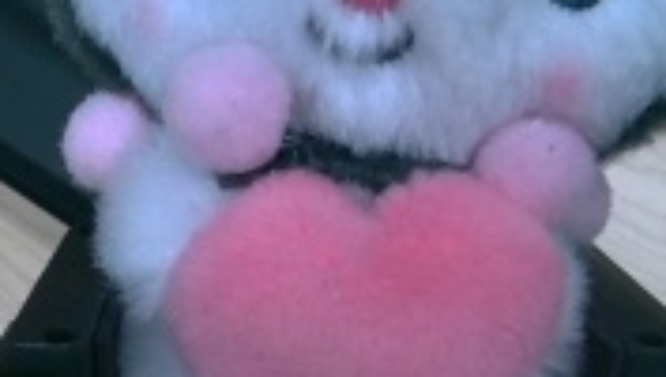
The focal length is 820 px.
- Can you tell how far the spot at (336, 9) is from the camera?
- Looks like 7.2 centimeters.
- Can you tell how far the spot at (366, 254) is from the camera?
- Looks like 7.1 centimeters.
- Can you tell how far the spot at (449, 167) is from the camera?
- Looks like 7.8 centimeters.
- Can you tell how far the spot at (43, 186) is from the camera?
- Looks like 29.9 centimeters.
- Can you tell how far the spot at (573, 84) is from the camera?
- Looks like 7.5 centimeters.
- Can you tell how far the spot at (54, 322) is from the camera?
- Looks like 7.5 centimeters.
